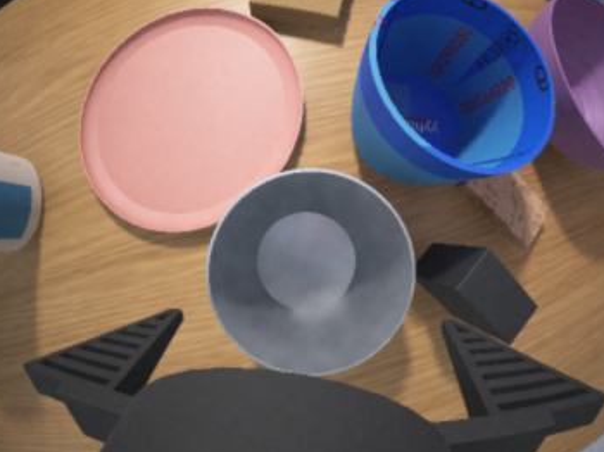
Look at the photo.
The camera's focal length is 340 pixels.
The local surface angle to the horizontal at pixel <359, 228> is 69 deg.
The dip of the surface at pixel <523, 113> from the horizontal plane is 88 deg.
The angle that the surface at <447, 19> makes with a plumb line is 3 deg.
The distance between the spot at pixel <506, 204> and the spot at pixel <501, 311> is 0.081 metres.
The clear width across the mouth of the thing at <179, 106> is 0.141 metres.
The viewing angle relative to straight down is 2 deg.
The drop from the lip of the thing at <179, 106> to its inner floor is 0.008 metres.
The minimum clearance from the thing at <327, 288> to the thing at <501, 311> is 0.019 metres.
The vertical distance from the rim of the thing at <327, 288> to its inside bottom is 0.059 metres.
